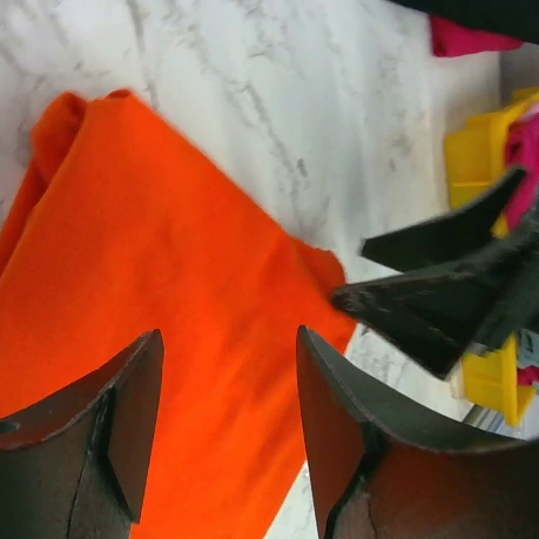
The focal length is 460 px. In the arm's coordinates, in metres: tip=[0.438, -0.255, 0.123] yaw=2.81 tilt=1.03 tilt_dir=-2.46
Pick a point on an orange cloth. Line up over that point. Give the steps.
Orange cloth: at (145, 305)
Going straight down, the gripper lands at: (122, 318)
Gap right in the image: about 0.012 m
Gap up in the image: about 0.004 m
Image right, in the arm's axes = (cos(yaw), sin(yaw)) = (cos(2.81), sin(2.81)) = (-0.946, 0.326)
Image up, in the arm's axes = (-sin(yaw), cos(yaw)) = (-0.326, -0.946)
Move = gap right * image right + gap up * image up = 0.012 * (-0.946, 0.326) + 0.004 * (-0.326, -0.946) = (-0.013, 0.000) m
New position = tip + move = (0.438, -0.255) + (-0.013, 0.000) = (0.425, -0.255) m
Length of the move = sqrt((-0.013)^2 + 0.000^2) = 0.013 m
Lined up before moving (within 0.02 m)? 0.013 < 0.02, so yes
